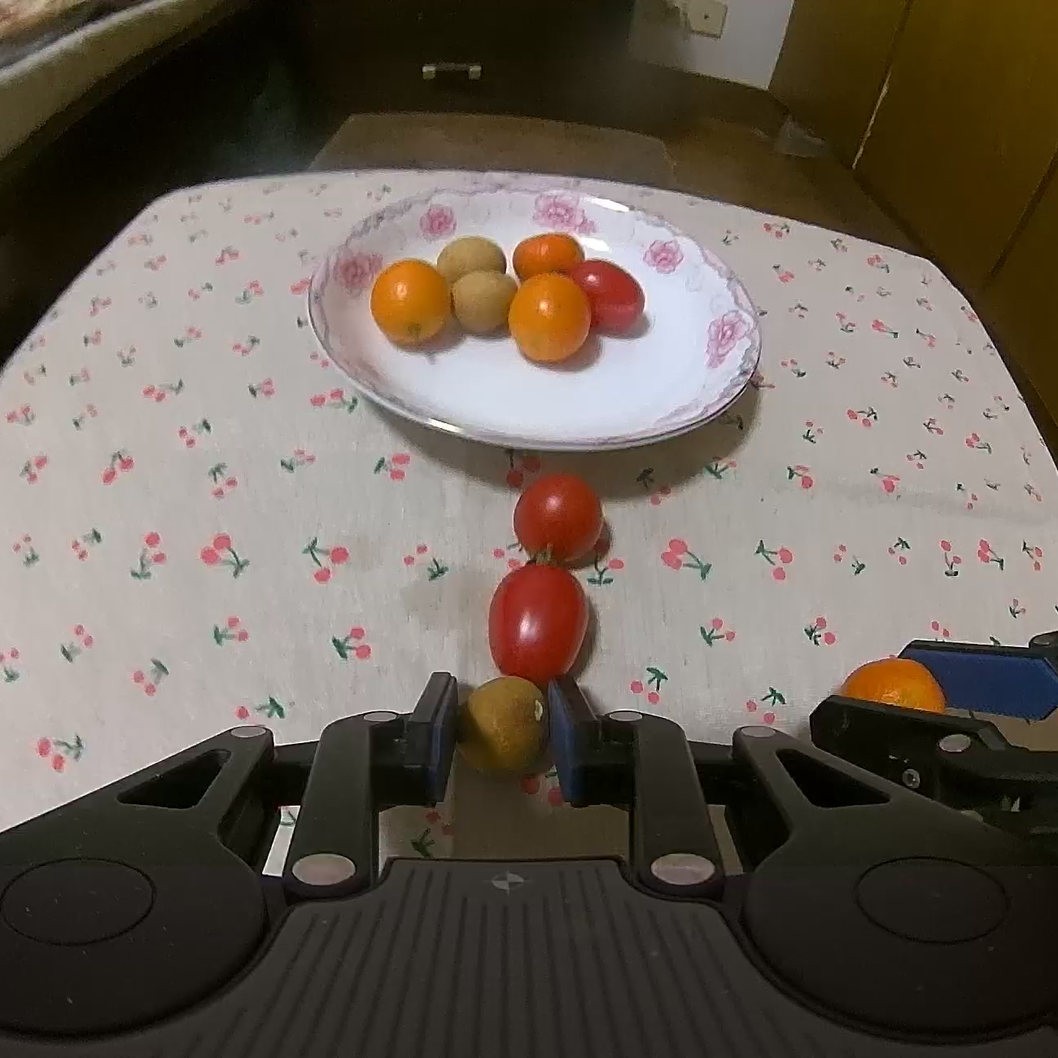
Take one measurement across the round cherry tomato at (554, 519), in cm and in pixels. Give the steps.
Actual span ≈ 2.9 cm
Opposite edges: (513, 519), (603, 519)
Span in pixels = 603 - 513 = 90 px
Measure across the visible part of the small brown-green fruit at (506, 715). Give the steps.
Actual span ≈ 2.4 cm
Opposite edges: (506, 676), (506, 771)
Span in pixels = 771 - 676 = 95 px
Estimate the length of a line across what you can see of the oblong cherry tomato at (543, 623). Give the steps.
Actual span ≈ 2.9 cm
Opposite edges: (489, 606), (584, 637)
Span in pixels = √((584 - 489)² + (637 - 606)²) = 100 px
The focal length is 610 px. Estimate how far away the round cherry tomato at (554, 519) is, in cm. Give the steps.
Distance = focal length · actual span / span in pixels = 610 · 2.9 / 90 = 19.7 cm
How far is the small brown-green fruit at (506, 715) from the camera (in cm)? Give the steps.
Distance = focal length · actual span / span in pixels = 610 · 2.4 / 95 = 15.4 cm
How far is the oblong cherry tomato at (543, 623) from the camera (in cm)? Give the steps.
Distance = focal length · actual span / span in pixels = 610 · 2.9 / 100 = 17.7 cm
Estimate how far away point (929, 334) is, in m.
0.30
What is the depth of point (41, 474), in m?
0.20
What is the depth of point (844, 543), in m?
0.22
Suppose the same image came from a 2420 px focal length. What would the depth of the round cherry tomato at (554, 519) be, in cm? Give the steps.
Distance = focal length · actual span / span in pixels = 2420 · 2.9 / 90 = 78.0 cm
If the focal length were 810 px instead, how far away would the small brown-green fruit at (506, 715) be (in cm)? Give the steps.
Distance = focal length · actual span / span in pixels = 810 · 2.4 / 95 = 20.5 cm
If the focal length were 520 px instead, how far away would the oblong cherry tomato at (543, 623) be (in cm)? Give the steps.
Distance = focal length · actual span / span in pixels = 520 · 2.9 / 100 = 15.1 cm
